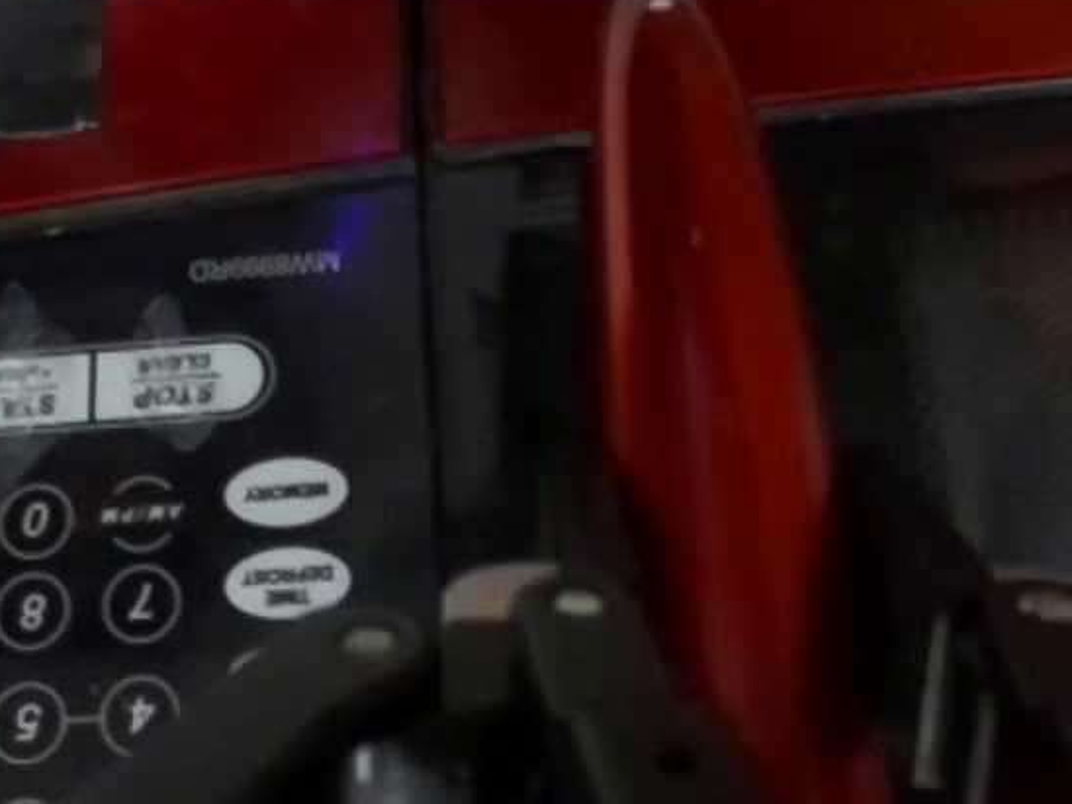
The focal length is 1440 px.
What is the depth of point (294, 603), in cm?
20.7
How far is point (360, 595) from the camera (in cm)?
20.6
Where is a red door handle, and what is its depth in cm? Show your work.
Location: (705, 308)
Endpoints: (607, 440), (820, 403)
Span in pixels = √((820 - 607)² + (440 - 403)²) = 216 px
Real span ≈ 2.5 cm
Depth = focal length × real span / span in pixels = 1440 × 2.5 / 216 = 16.7 cm
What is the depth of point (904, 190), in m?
0.217
